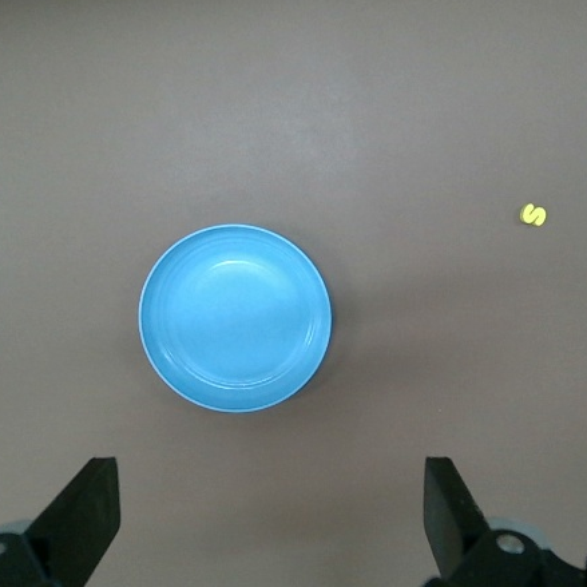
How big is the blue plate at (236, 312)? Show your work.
Physical span: about 19.8 cm
Opposite edges: (139, 318), (330, 318)
Span in the image = 330 - 139 = 191 px
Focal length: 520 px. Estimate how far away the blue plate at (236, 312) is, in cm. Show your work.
Distance = focal length * physical span / span in the image = 520 * 19.8 / 191 = 53.9 cm
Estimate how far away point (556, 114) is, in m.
0.538
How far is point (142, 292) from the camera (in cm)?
52.6
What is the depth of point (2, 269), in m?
0.547
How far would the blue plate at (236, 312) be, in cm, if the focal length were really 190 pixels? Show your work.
Distance = focal length * physical span / span in the image = 190 * 19.8 / 191 = 19.7 cm
